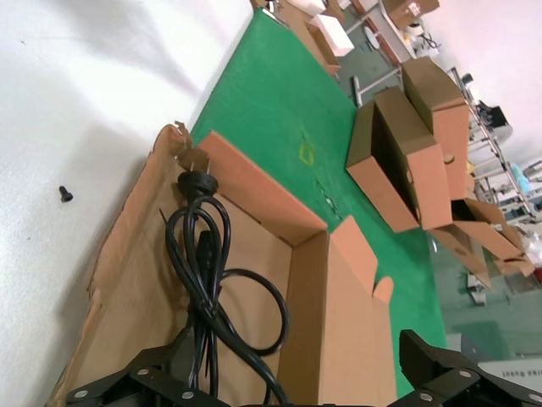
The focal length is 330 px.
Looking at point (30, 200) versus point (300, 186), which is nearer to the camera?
point (30, 200)

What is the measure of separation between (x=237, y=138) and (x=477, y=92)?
490.9 cm

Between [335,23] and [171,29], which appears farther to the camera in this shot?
[335,23]

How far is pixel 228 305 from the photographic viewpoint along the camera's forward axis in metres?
0.310

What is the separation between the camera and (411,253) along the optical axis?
673 mm

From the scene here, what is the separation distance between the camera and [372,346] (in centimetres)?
44.2

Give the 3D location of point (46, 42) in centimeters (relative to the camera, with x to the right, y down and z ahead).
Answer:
(-19.8, -14.2, 28.7)

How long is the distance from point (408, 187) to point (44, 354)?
0.555 m

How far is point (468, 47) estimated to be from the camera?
4.010 m

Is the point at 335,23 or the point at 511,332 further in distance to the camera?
the point at 511,332

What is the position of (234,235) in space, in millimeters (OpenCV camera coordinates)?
(-40, 31, 348)

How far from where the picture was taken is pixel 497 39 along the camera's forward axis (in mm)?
3874

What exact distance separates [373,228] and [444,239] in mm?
148

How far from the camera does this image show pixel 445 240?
2.061 feet

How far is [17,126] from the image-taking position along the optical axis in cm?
24.4

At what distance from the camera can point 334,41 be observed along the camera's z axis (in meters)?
1.810

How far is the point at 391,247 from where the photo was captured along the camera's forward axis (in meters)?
0.622

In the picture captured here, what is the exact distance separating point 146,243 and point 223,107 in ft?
0.713

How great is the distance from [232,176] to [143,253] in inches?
4.48

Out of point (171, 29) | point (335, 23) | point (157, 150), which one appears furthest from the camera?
point (335, 23)

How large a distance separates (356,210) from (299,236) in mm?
212

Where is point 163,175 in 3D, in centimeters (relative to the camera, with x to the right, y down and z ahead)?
(-10.0, -2.8, 30.3)

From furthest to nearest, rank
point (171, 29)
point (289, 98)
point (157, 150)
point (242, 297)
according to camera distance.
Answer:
1. point (289, 98)
2. point (171, 29)
3. point (242, 297)
4. point (157, 150)
